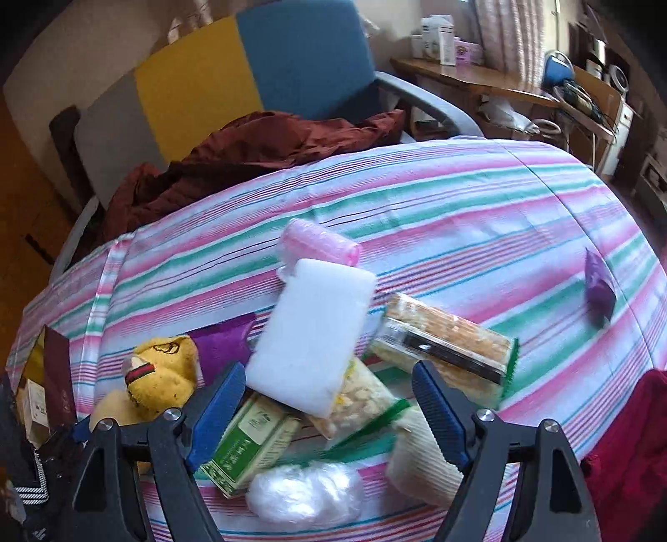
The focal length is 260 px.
closer to camera (the spot at (306, 191) vs the white block @ (313, 329)): the white block @ (313, 329)
the spot at (420, 329) rearward offset from the spot at (312, 369): 2.2 centimeters
the spot at (308, 394) range from camera: 13.5 centimeters
the spot at (159, 289) depth beyond the spot at (464, 391): 11.1 centimeters
viewer distance to the spot at (156, 239): 30.4 centimeters
distance from the white block @ (313, 329) to the spot at (420, 329): 7.2 centimeters
